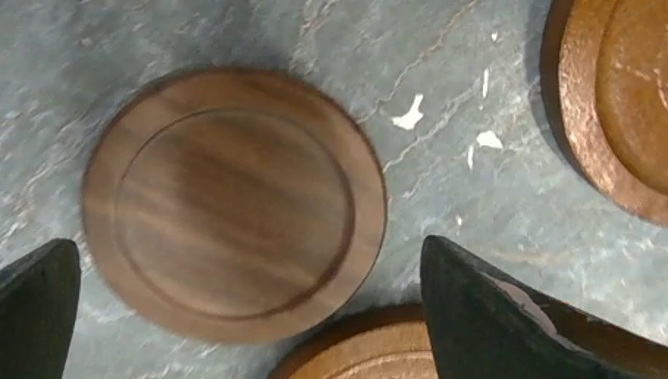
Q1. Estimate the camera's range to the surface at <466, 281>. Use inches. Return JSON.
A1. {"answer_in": 4.8}

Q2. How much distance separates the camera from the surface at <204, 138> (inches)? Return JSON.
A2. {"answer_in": 6.8}

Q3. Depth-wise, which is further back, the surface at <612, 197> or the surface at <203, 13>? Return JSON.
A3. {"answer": "surface at <612, 197>"}

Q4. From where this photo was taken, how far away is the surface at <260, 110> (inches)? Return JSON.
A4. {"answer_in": 6.8}

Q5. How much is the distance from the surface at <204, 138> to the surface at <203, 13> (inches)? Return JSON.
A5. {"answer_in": 1.3}

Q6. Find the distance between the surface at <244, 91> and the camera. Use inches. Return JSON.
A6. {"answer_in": 6.7}

